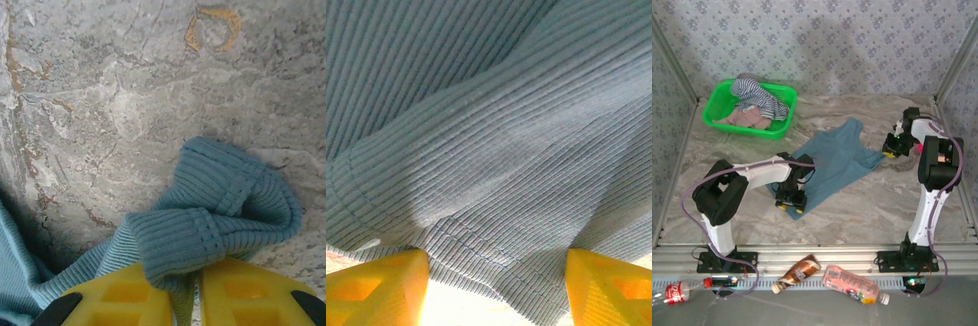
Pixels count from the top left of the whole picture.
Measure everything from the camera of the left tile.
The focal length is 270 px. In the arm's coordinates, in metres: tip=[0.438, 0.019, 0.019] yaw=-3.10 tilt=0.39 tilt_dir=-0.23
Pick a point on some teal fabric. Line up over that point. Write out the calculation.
Teal fabric: at (223, 210)
Going straight down, the gripper lands at: (190, 256)
Gap right in the picture ≈ 0.014 m
Gap up in the picture ≈ 0.027 m
Picture right, in the arm's axes = (cos(yaw), sin(yaw)) = (cos(-3.10), sin(-3.10)) = (-0.999, -0.042)
Picture up, in the arm's axes = (-sin(yaw), cos(yaw)) = (0.042, -0.999)
Move = gap right × picture right + gap up × picture up = 0.014 × (-0.999, -0.042) + 0.027 × (0.042, -0.999) = (-0.013, -0.028) m
New position = tip + move = (0.438, 0.019) + (-0.013, -0.028) = (0.425, -0.009) m
Distance to move = √((-0.013)² + (-0.028)²) = 0.031 m
Lined up before the move (within 0.02 m)? 0.031 ≥ 0.02, so no
